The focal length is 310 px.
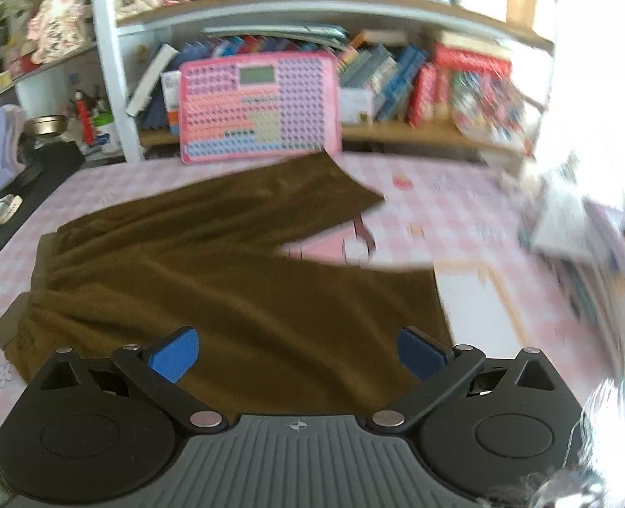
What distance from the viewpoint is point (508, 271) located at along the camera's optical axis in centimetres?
36.0

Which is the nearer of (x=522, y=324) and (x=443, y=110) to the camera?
(x=522, y=324)

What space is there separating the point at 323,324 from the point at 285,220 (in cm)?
16.4

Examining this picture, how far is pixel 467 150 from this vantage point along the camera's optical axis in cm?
62.3

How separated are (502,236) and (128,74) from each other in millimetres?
809

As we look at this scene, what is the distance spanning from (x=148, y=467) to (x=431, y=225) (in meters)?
0.444

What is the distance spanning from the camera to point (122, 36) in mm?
449

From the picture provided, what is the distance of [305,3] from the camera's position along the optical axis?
492 mm

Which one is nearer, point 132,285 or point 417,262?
point 132,285

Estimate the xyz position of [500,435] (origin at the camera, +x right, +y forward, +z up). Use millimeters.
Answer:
(38, 46, -36)

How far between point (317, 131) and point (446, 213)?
0.951 ft

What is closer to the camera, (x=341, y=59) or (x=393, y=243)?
(x=393, y=243)

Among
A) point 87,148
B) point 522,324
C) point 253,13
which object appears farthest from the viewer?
point 87,148

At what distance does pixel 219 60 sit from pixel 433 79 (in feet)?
1.515

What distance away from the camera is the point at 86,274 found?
31.0cm

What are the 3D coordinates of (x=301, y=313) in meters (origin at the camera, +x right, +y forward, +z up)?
(-0.010, 0.302, -0.058)

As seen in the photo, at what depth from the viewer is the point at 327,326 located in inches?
11.47

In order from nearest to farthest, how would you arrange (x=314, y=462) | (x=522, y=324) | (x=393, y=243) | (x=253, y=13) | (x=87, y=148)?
(x=314, y=462), (x=522, y=324), (x=393, y=243), (x=253, y=13), (x=87, y=148)

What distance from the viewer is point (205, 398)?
22.5cm

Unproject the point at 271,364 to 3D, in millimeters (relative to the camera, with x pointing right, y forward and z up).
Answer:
(-35, 259, -97)

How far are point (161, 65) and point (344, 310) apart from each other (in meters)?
0.570

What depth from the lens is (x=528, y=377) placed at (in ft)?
0.233

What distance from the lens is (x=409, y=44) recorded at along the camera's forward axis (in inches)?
22.86
